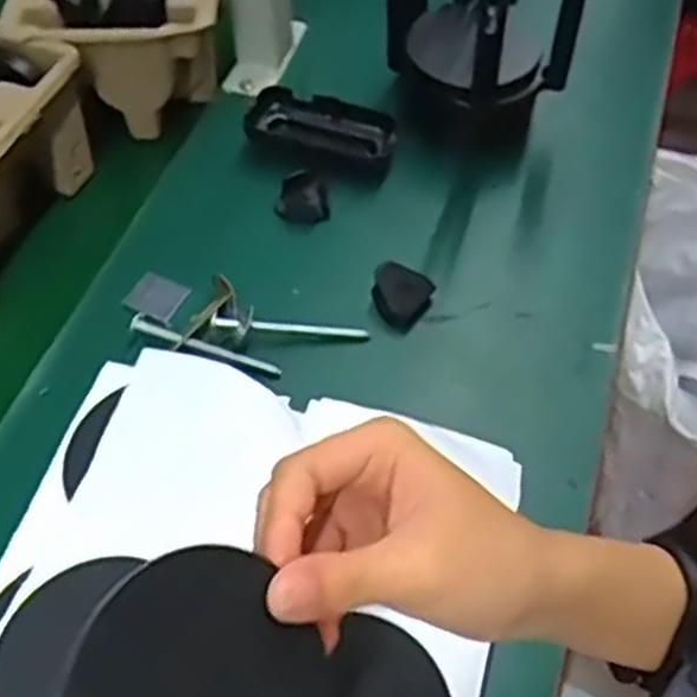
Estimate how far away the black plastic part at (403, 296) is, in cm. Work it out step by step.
Opposite edges: (373, 277), (430, 304)
Actual size across the line of sight ≈ 4.1 cm
Apparent size = √((430 − 373)² + (304 − 277)²) = 63 px
Focal length ≈ 880 px
Depth = focal length × actual size / apparent size = 880 × 4.1 / 63 = 57.3 cm
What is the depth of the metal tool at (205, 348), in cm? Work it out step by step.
Opposite edges: (130, 321), (278, 378)
Actual size across the line of sight ≈ 9.9 cm
Apparent size = √((278 − 130)² + (378 − 321)²) = 159 px
Depth = focal length × actual size / apparent size = 880 × 9.9 / 159 = 54.8 cm
